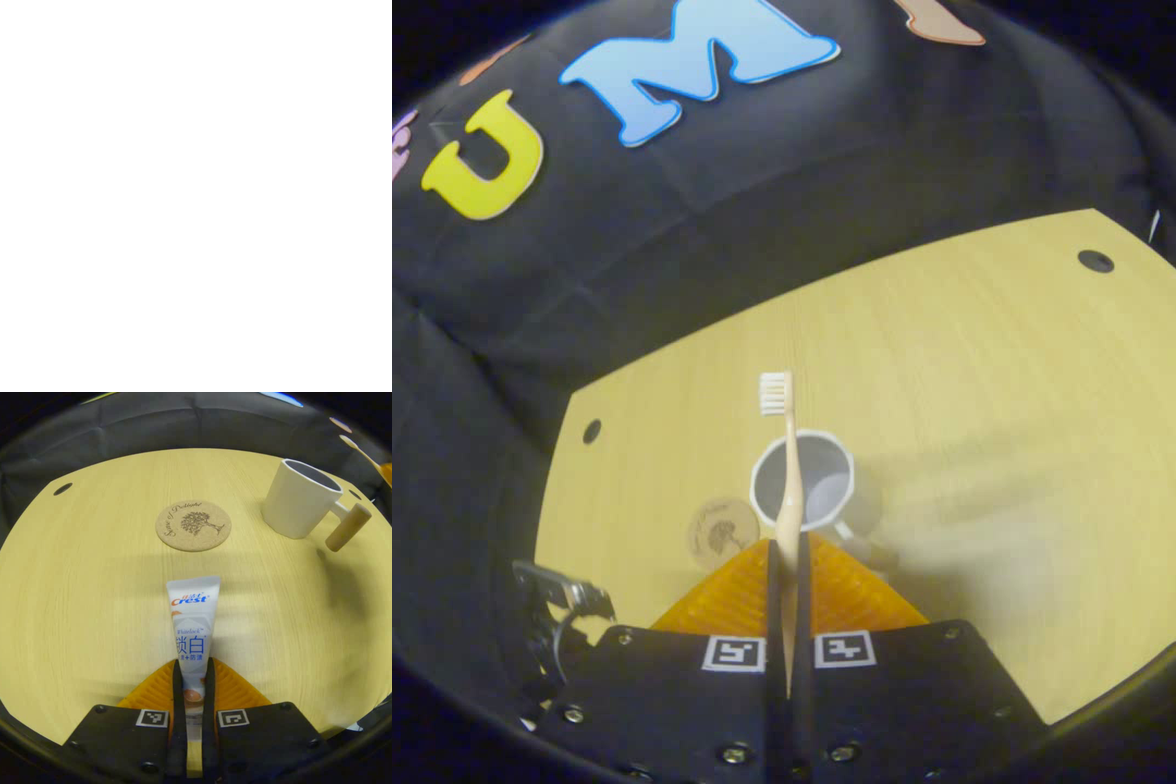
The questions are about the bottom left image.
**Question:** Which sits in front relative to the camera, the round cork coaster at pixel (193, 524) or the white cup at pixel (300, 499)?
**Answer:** white cup

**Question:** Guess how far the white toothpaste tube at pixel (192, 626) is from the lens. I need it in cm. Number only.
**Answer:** 12.8

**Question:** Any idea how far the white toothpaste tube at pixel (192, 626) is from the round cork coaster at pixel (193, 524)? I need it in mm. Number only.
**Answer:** 158

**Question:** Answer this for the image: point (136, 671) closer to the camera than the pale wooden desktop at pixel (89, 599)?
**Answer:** yes

